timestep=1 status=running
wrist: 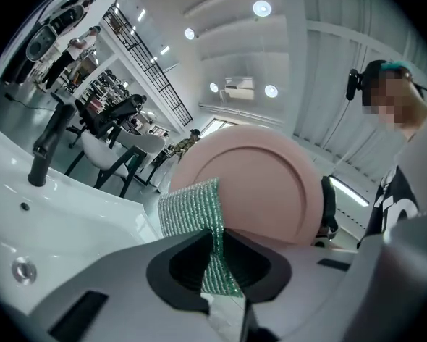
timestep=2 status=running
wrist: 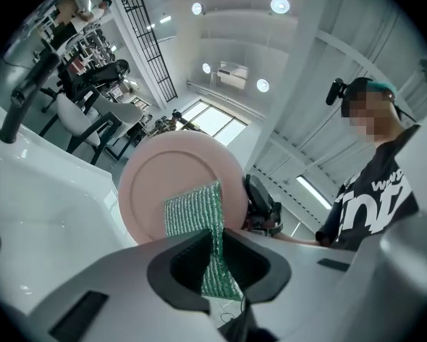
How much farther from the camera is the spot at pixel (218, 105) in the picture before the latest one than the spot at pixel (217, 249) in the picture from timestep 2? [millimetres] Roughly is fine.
5477 millimetres.

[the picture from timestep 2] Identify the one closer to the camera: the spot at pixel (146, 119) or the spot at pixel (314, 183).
The spot at pixel (314, 183).

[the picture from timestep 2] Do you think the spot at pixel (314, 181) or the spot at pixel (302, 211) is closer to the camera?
The spot at pixel (314, 181).

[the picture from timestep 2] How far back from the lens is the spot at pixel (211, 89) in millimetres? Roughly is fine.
4971 millimetres.

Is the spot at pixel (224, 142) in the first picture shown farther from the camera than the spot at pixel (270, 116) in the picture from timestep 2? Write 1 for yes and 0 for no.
0

